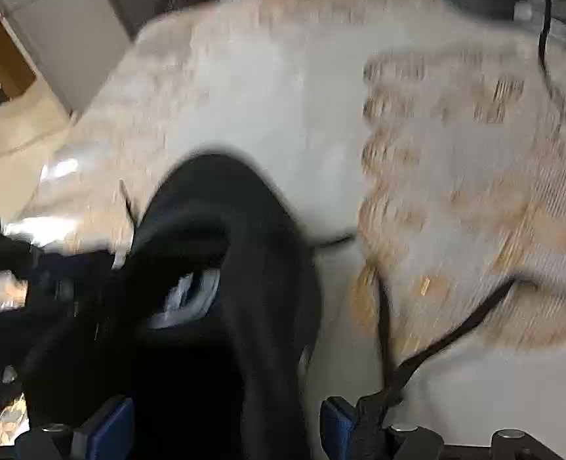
- Identify the one closer to the camera: pixel column 330, row 90 or pixel column 293, row 16. Return JSON.
- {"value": "pixel column 330, row 90"}
- Does pixel column 141, row 39 appear closer to the camera than pixel column 126, row 153 in this picture? Return JSON.
- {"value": false}
- what is distance of pixel column 216, row 42 to the camera
(Unit: cm) Return JSON.
- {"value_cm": 56.9}
